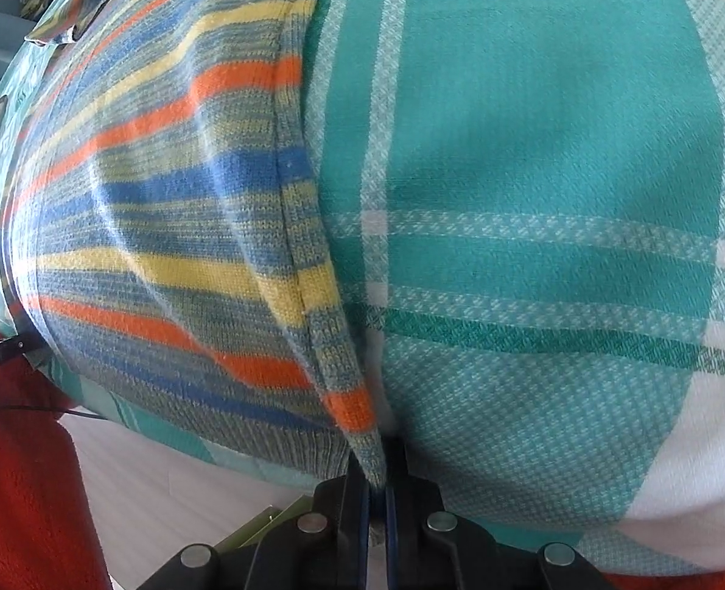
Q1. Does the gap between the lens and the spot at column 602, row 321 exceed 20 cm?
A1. No

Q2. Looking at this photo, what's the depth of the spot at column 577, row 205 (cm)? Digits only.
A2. 6.8

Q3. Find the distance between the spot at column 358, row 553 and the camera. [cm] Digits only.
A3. 6.5

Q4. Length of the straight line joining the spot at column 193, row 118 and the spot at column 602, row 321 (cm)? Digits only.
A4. 12.8

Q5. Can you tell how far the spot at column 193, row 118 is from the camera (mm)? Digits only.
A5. 102

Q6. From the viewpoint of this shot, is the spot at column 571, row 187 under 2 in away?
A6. No

